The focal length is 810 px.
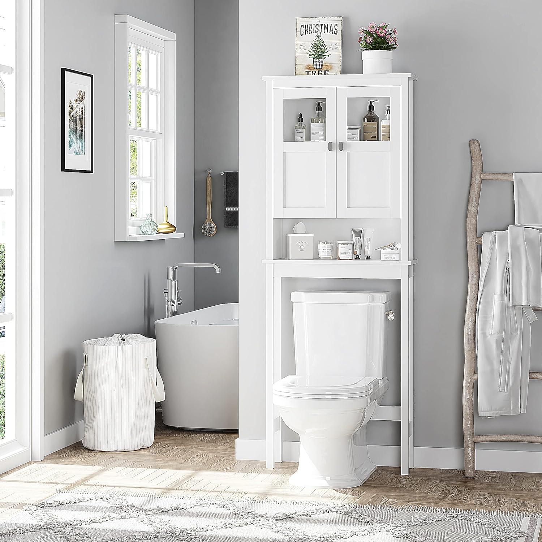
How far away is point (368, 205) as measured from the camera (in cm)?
371

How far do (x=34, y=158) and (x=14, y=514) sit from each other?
1726 millimetres

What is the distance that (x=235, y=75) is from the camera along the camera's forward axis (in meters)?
5.75

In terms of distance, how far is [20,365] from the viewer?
4008 mm

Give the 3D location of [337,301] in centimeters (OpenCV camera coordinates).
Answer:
(31, 14, 376)

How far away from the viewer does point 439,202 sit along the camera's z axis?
3834 mm

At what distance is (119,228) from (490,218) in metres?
2.16

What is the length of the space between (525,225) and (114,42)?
2.61 metres

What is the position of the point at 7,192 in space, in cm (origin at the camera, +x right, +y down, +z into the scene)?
(-126, -38, 389)

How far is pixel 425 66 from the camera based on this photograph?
382cm

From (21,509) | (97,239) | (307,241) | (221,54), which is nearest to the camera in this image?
(21,509)

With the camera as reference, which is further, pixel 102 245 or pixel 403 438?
pixel 102 245

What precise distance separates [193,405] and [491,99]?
2.29 metres

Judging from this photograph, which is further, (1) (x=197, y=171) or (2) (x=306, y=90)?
(1) (x=197, y=171)

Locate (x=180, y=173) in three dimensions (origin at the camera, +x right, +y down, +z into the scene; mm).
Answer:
(-625, -672, 5617)

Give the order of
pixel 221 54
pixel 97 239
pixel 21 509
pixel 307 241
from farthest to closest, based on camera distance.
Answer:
pixel 221 54 → pixel 97 239 → pixel 307 241 → pixel 21 509

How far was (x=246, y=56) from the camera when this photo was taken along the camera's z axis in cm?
399

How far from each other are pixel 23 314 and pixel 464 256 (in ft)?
7.05

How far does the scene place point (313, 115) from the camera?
384cm

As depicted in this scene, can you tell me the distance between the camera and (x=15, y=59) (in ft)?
12.9

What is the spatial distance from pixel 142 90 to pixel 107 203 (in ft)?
2.91

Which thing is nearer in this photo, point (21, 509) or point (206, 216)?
point (21, 509)

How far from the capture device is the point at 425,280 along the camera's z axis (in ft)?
12.7
